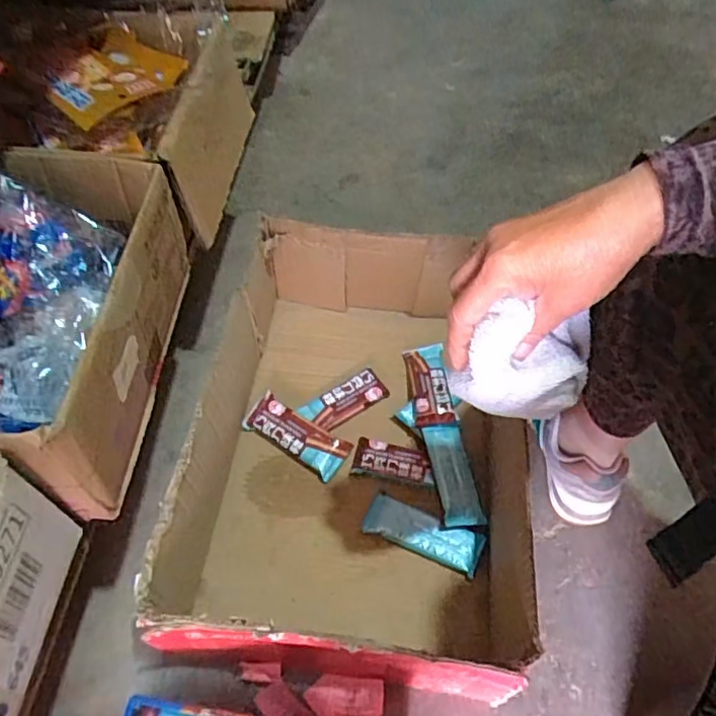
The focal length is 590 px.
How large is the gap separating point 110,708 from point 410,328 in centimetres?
55.5

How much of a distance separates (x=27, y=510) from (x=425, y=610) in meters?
0.40

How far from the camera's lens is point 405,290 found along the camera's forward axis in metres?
0.80

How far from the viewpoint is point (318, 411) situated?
725 millimetres

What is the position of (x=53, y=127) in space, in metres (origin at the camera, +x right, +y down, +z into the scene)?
(-0.300, -0.227, 0.580)

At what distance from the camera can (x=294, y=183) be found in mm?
987

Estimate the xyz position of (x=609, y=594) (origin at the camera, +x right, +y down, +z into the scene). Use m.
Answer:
(0.270, 0.255, 0.628)

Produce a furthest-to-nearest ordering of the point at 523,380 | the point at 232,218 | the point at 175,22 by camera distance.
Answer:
the point at 232,218
the point at 175,22
the point at 523,380

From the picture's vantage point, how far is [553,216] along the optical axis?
328mm

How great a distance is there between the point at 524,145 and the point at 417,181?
0.22m

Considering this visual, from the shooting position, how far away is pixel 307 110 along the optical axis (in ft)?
3.67

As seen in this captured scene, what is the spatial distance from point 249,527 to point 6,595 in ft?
1.04

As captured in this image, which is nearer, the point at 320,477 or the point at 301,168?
the point at 320,477

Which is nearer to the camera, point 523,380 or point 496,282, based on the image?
point 496,282

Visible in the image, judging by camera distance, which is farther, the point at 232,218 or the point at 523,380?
the point at 232,218

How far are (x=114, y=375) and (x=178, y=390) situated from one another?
330 mm

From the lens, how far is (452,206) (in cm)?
99.5

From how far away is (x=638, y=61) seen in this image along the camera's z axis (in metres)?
1.26

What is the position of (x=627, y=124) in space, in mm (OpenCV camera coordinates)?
(507, -440, 1110)

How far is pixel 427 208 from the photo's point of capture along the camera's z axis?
994 mm

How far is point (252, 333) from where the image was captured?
709 mm

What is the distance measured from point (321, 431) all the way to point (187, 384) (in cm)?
20.8

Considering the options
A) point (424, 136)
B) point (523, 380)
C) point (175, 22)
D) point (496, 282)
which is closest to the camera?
point (496, 282)
